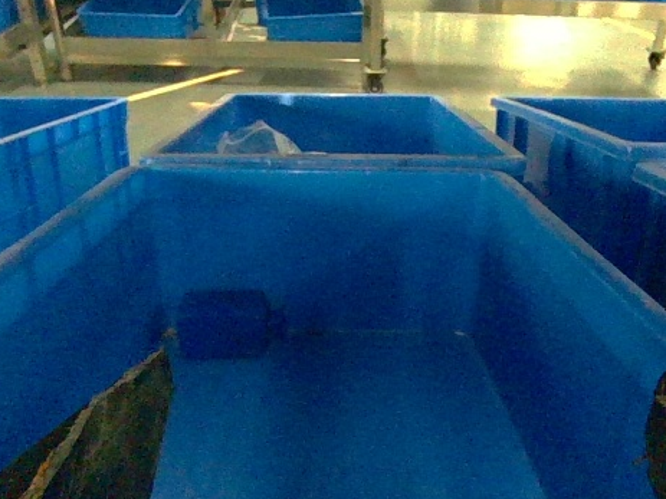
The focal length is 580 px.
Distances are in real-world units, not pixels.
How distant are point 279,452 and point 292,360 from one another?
0.351ft

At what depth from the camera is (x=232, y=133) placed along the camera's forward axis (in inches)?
33.94

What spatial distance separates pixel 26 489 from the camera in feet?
0.23

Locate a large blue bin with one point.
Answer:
(320,199)

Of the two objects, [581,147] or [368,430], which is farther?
[581,147]

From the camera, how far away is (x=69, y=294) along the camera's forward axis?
0.36m

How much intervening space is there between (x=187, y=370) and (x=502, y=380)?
0.25m

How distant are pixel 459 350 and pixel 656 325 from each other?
10.44 inches

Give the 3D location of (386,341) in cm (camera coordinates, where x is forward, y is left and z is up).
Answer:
(51.2, -4.7, -8.2)

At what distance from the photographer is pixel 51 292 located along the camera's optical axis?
1.098 feet

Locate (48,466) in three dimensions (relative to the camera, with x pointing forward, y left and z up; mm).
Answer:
(73, 35, -27)

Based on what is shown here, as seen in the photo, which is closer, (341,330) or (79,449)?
(79,449)

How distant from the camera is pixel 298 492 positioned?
364 mm

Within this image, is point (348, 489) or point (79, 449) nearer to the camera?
point (79, 449)

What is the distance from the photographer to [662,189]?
1.499 feet

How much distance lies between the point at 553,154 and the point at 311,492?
1.713 ft

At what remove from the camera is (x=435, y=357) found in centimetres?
48.7

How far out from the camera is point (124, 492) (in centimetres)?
8.6
